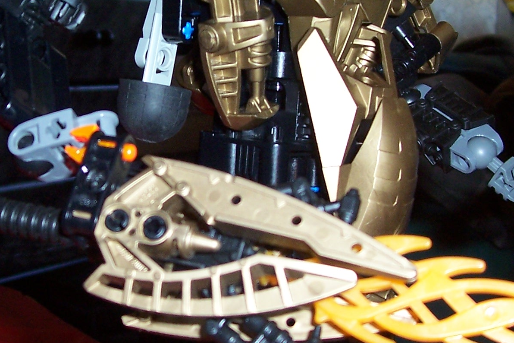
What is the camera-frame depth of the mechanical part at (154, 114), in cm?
34.5
